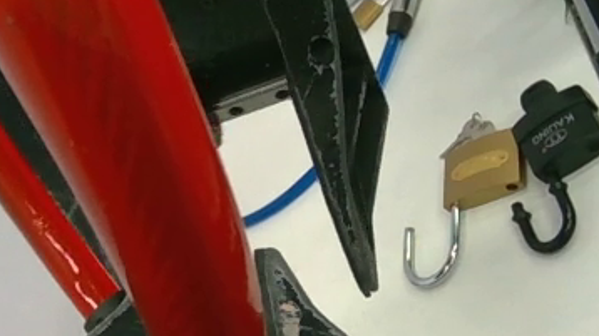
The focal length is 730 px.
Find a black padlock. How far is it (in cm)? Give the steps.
Location: (561, 134)
Opposite edges: (561, 91), (561, 248)
Apparent size = 248 - 91 = 157 px
Physical size ≈ 11.2 cm
Depth = focal length × physical size / apparent size = 730 × 11.2 / 157 = 52.1 cm
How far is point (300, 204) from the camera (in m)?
0.743
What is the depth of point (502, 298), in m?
0.493
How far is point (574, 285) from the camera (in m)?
0.455
